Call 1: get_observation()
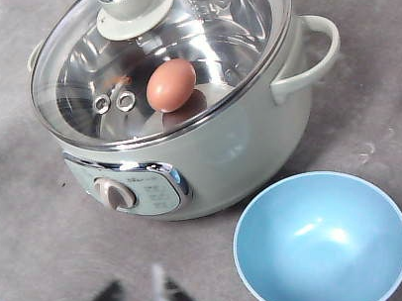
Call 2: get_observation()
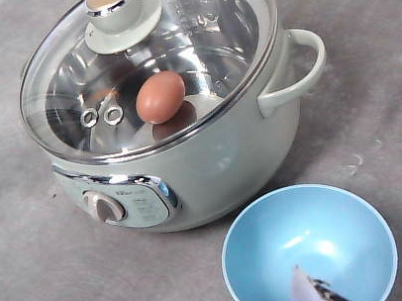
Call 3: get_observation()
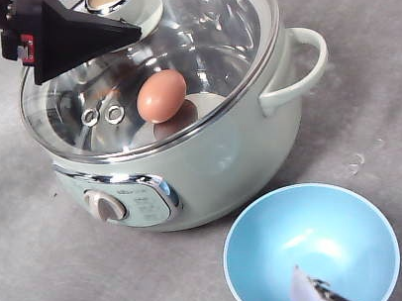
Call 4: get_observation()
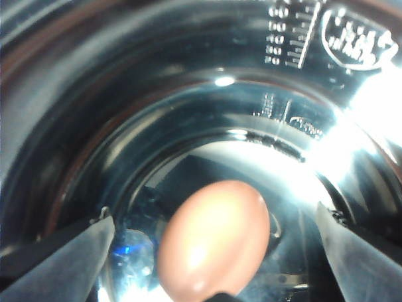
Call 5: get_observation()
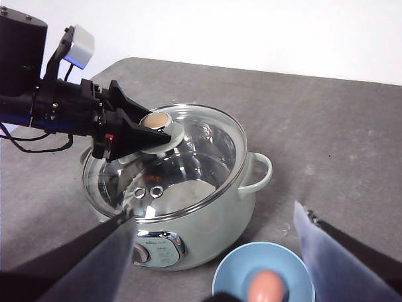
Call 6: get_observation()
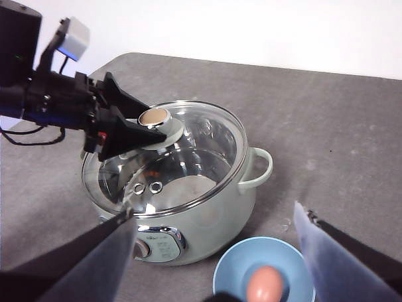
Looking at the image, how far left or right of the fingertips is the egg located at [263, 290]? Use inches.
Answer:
From here, 2.2in right.
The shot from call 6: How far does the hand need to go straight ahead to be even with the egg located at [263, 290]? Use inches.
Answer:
The egg located at [263, 290]: 6.5in.
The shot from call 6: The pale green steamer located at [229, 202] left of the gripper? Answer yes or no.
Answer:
no
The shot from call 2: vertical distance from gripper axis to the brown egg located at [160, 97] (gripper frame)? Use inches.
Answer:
It's 0.4in up.
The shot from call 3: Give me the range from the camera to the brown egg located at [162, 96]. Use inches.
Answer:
That's 16.7in.
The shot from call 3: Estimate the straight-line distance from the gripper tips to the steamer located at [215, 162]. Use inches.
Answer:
roughly 8.9in
